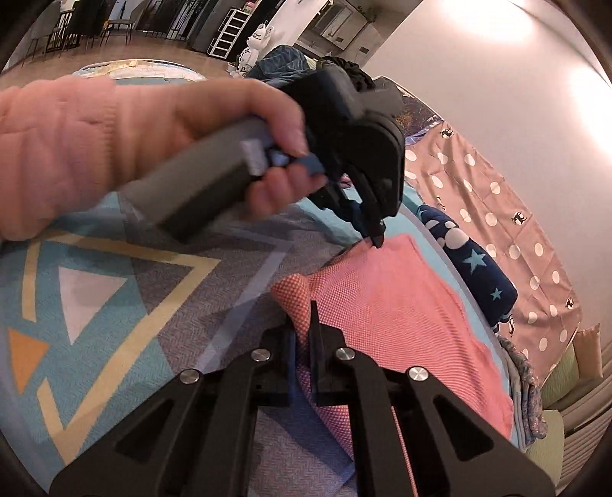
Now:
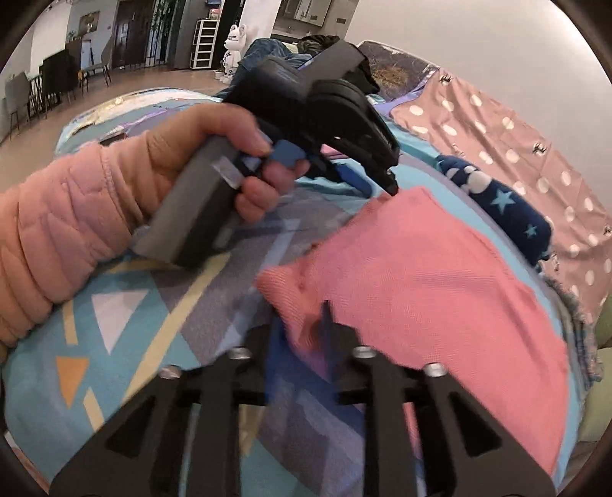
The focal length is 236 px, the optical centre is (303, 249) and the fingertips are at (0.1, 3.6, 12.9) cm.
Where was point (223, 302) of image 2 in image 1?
[206, 310]
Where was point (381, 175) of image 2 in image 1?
[376, 222]
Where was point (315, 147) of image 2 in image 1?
[338, 171]
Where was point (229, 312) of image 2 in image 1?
[212, 323]
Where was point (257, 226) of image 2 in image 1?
[247, 236]
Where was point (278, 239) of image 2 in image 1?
[267, 256]
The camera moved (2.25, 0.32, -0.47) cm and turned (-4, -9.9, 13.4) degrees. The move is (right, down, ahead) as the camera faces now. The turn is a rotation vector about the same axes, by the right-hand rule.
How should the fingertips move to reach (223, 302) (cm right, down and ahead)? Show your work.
In image 1: (206, 310)
Lens distortion: small
Without the rotation = (206, 310) rotated by (4, 9.9, -13.4) degrees = (265, 305)
Disparity in x = 265 - 223 = 42 px
Pixels from centre = 265 - 303 = -38 px
Depth = (focal length × move right - pixels from centre × move ahead) / disparity = (236 × 2.25 - (-38) × (-0.47)) / 42 = (531 - 17.86) / 42 = 513.14 / 42 = 12.2 cm
Right of the camera ≈ -4.4 cm
Down from the camera ≈ 2.9 cm
Offset = (right, down, depth) - fingertips = (-4.4, 2.9, 12.2) - (0.1, 3.6, 12.9) = (-4.5, -0.7, -0.7) cm
Between the fingers? maybe
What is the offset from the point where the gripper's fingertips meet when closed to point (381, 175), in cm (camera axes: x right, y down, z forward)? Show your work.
In image 1: (376, 222)
Lens distortion: too large to triangulate
Depth ≈ 18.2 cm
Right of the camera ≈ 6.5 cm
Down from the camera ≈ -6.1 cm
Offset = (right, down, depth) - fingertips = (6.5, -6.1, 18.2) - (0.1, 3.6, 12.9) = (6.4, -9.7, 5.3) cm
Between the fingers? no
